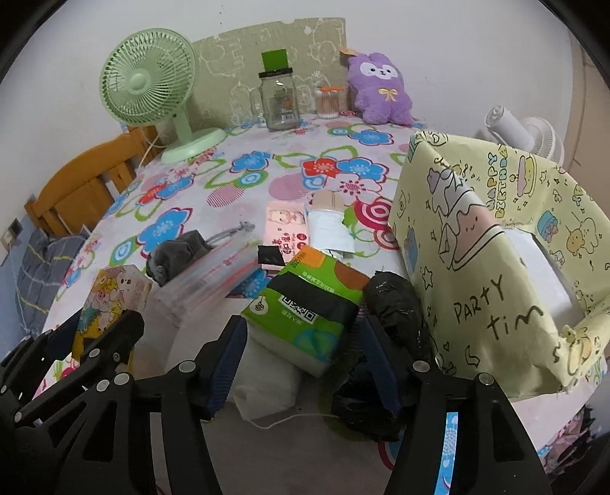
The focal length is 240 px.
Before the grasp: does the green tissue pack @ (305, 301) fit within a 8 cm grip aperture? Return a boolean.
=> true
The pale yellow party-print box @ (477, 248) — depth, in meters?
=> 0.073 m, roughly.
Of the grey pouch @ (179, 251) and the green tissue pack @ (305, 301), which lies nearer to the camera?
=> Pretty sure it's the green tissue pack.
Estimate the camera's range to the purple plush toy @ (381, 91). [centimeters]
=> Approximately 38.8 cm.
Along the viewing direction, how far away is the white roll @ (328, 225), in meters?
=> Roughly 0.204 m from the viewpoint.
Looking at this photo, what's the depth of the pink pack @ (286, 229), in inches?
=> 8.2 in.
